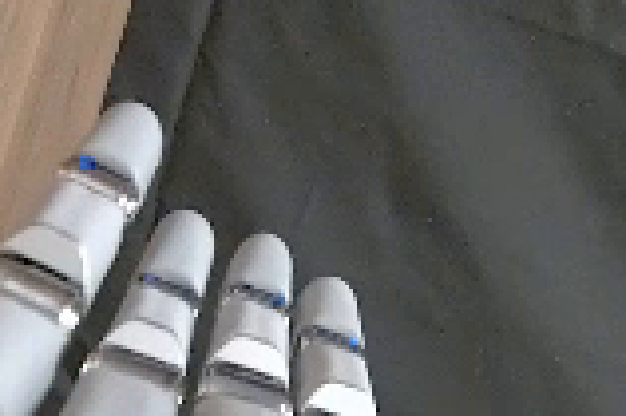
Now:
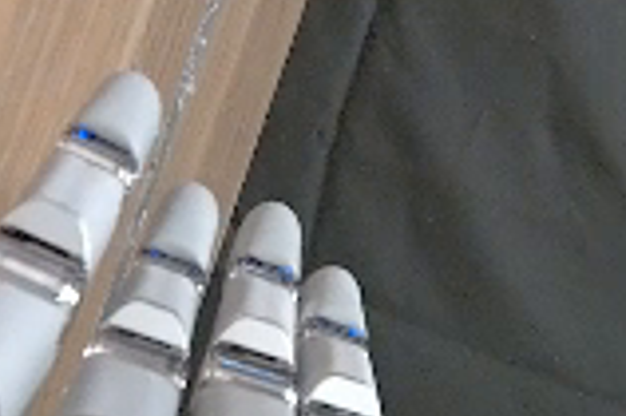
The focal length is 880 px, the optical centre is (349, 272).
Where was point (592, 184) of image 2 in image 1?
[435, 252]
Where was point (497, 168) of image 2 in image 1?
[333, 241]
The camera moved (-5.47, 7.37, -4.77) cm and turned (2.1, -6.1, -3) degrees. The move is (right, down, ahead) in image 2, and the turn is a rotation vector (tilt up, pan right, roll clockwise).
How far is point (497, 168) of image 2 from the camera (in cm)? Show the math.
Same point in image 1: (333, 241)
Lens distortion: small, but non-square pixels can throw off triangulation
Estimated depth ~ 64.1 cm
